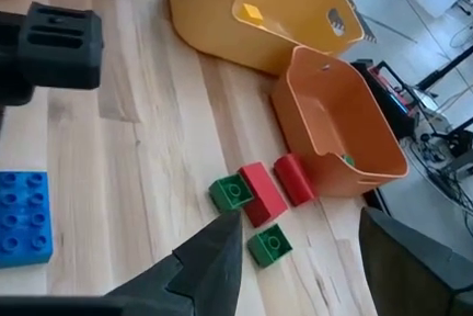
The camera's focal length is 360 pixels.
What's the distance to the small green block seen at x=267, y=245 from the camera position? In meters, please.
0.348
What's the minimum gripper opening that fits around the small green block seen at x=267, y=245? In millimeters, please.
38
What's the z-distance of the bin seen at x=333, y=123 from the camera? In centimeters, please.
57.1
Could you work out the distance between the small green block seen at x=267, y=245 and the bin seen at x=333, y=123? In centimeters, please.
28.6
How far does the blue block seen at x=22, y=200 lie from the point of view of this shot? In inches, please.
9.6
